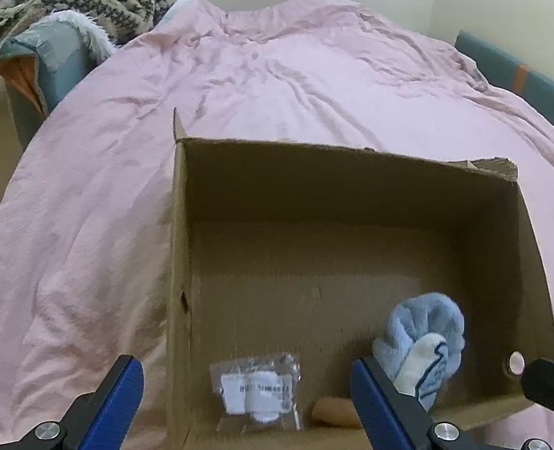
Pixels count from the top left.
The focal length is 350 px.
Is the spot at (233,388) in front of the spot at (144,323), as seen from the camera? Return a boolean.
True
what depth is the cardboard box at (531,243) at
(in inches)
The depth is 9.4 inches.
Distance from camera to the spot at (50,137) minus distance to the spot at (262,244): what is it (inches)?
Just about 3.0 inches.
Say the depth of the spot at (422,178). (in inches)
It's about 10.1 inches away.
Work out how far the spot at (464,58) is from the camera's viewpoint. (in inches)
46.0 inches from the camera.
